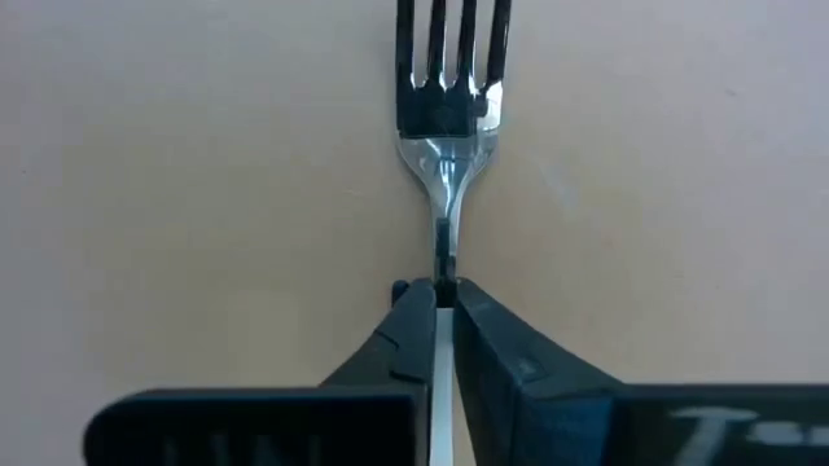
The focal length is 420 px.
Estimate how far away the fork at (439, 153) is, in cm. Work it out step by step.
Actual size ~ 2.4 cm
Endpoints: (400, 153), (491, 153)
Size in the image = 491 - 400 = 91 px
Distance from the camera = focal length * actual size / size in the image = 420 * 2.4 / 91 = 11.1 cm
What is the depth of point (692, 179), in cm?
12.3
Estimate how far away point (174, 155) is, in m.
0.118
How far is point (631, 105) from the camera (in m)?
0.119
